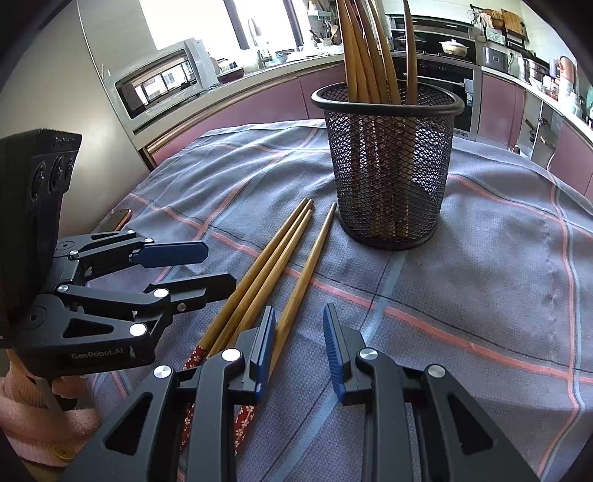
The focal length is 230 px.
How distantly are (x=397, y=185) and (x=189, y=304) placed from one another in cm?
12.8

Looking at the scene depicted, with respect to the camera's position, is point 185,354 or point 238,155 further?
point 238,155

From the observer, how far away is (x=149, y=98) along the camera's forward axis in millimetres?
510

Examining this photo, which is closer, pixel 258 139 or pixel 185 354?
pixel 185 354

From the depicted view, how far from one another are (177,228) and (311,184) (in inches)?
5.72

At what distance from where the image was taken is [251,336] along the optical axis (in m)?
0.095

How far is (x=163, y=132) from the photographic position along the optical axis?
469 mm

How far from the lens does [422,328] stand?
0.107 metres

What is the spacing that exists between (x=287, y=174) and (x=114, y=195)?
424 millimetres

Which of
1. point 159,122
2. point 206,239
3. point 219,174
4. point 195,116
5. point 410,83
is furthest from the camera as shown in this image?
point 195,116

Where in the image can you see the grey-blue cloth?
[500,278]

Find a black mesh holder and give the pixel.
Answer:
(389, 163)

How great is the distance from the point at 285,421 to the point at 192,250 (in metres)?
0.133

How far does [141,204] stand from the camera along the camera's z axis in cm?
28.7

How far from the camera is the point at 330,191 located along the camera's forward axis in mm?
196

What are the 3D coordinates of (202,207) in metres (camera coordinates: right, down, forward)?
(-0.104, -0.053, 0.226)

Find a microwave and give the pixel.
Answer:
[163, 78]

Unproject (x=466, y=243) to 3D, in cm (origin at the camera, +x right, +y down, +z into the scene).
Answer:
(12.1, -1.0, 13.1)

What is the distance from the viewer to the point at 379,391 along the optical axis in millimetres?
58

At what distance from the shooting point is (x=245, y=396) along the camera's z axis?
2.57 inches
